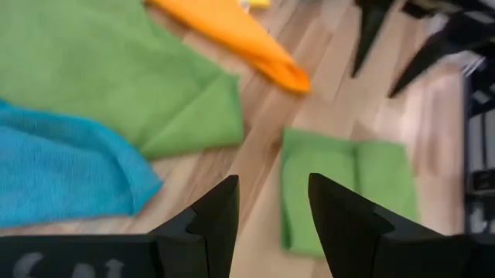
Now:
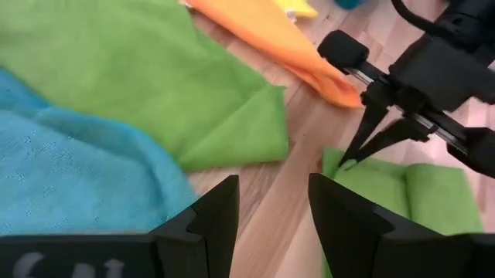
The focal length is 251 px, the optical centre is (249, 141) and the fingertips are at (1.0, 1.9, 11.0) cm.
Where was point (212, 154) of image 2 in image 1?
[172, 142]
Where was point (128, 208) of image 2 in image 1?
[95, 196]
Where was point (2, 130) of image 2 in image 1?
out of view
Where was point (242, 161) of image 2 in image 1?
[202, 147]
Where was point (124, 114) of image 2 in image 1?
[84, 108]
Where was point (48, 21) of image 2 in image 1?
out of view
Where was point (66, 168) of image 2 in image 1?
[30, 163]
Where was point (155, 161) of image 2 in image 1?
[117, 151]
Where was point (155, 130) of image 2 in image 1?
[114, 121]
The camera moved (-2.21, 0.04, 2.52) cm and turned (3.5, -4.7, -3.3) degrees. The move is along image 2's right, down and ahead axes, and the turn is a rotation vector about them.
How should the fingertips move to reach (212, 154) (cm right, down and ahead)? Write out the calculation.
Match in image 1: (172, 142)
Lens distortion: small
Without the rotation = (172, 142) rotated by (-3.5, 4.7, 3.3) degrees = (194, 153)
Parallax in x = 194 − 212 = -18 px
Pixels from centre = 194 − 249 = -55 px
Depth = (focal length × move right − pixels from centre × move ahead) ÷ parallax = (251 × (-2.21) − (-55) × 2.52) ÷ (-18) = (-554.71 − (-138.6)) ÷ (-18) = -416.11 ÷ (-18) = 23.1 cm
Right of the camera = (x − centre x) × depth ÷ focal length = (212 − 249) × 23.1 ÷ 251 = -3.4 cm
Down from the camera = (y − centre y) × depth ÷ focal length = (154 − 141) × 23.1 ÷ 251 = 1.2 cm
From the fingertips = (right, down, depth) − fingertips = (-3.4, 1.2, 23.1) − (1.0, 1.9, 11.0) = (-4.4, -0.7, 12.1) cm
Would closing now pinch that exact spot? no
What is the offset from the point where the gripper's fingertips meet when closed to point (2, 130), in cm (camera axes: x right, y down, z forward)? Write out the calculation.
Match in image 1: out of view, so can't triangulate
Depth ≈ 17.7 cm
Right of the camera ≈ -17.6 cm
Down from the camera ≈ -0.8 cm
From the fingertips = (right, down, depth) − fingertips = (-17.6, -0.8, 17.7) − (1.0, 1.9, 11.0) = (-18.6, -2.7, 6.7) cm
Would closing now pinch that exact spot? no
